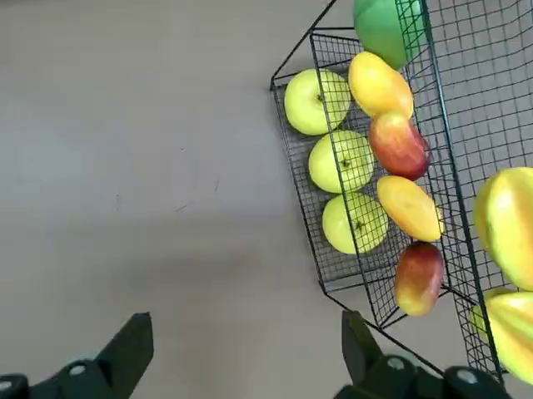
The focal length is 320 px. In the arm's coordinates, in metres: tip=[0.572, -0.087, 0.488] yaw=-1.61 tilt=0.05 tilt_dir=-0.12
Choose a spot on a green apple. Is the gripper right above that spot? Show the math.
Green apple: at (304, 101)
Spot straight below the gripper: (263, 213)
Error right in the picture ≈ 0.070 m
Error up in the picture ≈ 0.193 m
Picture right, in the arm's axes = (cos(yaw), sin(yaw)) = (cos(-1.61), sin(-1.61)) = (-0.039, -0.999)
Picture up, in the arm's axes = (-sin(yaw), cos(yaw)) = (0.999, -0.039)
Move = error right * picture right + error up * picture up = 0.070 * (-0.039, -0.999) + 0.193 * (0.999, -0.039) = (0.190, -0.077) m
Goal = tip + move = (0.572, -0.087) + (0.190, -0.077) = (0.762, -0.164) m
Length of the move = sqrt(0.190^2 + (-0.077)^2) = 0.205 m
Lined up (within 0.02 m)? 0.205 >= 0.02, so no
